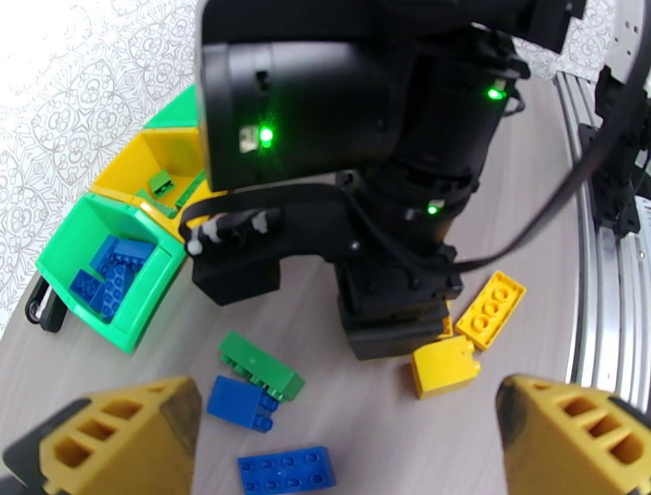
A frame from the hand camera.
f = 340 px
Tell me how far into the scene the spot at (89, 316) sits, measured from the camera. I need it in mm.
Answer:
229
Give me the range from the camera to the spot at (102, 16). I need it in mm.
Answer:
378
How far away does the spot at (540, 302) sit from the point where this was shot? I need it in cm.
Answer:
25
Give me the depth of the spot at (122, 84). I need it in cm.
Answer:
49
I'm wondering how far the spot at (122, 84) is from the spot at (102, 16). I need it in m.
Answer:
0.15
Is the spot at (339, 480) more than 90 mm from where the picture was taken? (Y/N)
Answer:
Y
